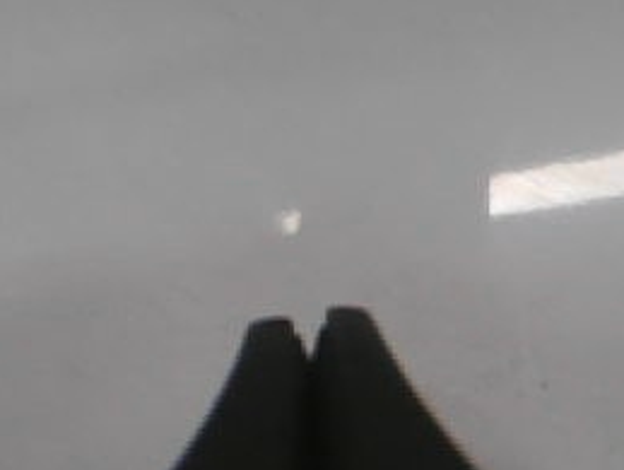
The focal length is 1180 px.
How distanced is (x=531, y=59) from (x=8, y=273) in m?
0.095

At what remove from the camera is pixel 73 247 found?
202mm

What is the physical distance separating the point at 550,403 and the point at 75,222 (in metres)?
0.084

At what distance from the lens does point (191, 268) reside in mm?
200

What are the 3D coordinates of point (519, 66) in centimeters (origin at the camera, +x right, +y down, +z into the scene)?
(3.4, -2.7, 18.9)

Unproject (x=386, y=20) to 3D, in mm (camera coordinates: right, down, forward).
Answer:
(12, -35, 190)

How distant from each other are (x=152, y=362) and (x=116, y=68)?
5.0cm

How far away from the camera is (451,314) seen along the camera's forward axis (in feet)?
0.646

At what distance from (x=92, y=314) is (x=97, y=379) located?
0.037 feet

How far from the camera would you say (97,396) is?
20.6 cm

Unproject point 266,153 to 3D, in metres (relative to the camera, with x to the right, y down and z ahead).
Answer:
(-0.008, -0.014, 0.195)

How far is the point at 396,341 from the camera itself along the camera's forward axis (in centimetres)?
19.9

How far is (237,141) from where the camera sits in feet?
0.642

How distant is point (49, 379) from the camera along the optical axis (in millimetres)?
206

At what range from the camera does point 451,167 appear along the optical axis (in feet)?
0.632

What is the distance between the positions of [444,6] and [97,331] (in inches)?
3.15

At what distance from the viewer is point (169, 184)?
198 millimetres
